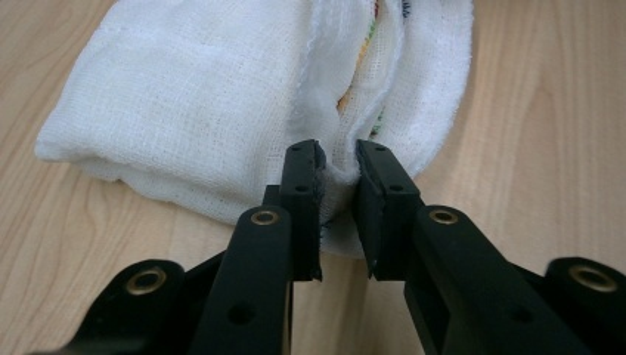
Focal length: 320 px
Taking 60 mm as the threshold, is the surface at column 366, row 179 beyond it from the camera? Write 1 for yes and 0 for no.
1
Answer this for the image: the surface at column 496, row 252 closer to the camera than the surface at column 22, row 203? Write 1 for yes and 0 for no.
1
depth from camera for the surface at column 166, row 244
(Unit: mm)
Its depth is about 117 mm.
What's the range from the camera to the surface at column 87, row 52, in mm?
Around 121 mm.
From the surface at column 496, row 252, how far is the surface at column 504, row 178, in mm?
It's about 62 mm.
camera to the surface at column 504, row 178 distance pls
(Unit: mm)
The depth is 113 mm.
